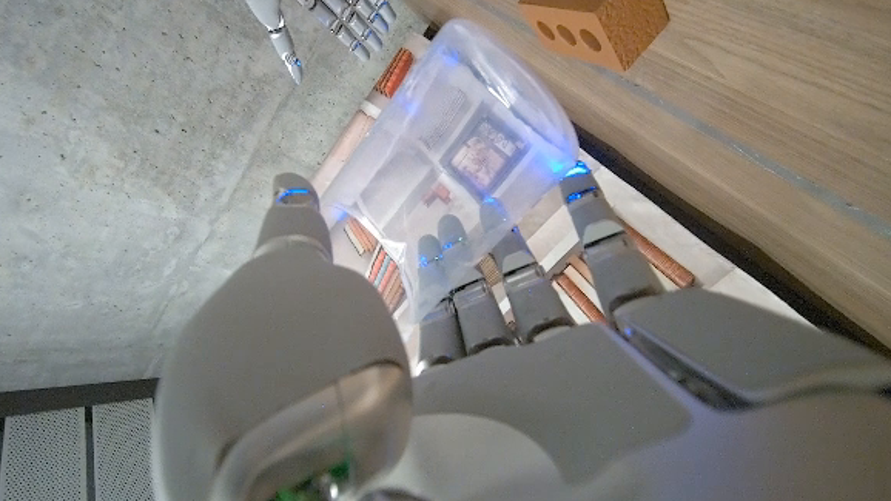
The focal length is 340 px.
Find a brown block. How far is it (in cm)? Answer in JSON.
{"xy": [592, 8], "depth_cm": 22.4}
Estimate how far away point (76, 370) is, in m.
1.16
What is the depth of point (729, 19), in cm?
20.1
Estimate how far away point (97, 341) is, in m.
1.13
